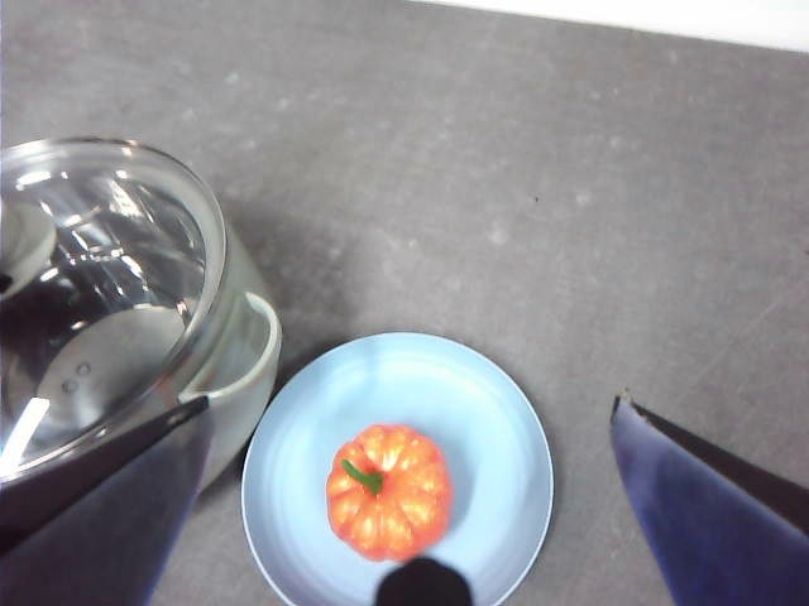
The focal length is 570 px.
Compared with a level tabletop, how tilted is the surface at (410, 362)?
38 deg
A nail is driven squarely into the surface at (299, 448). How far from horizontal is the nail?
74 deg
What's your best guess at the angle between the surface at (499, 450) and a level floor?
10 deg
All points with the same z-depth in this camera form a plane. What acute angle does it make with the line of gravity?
57 deg
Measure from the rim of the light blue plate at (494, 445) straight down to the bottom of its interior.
2 cm
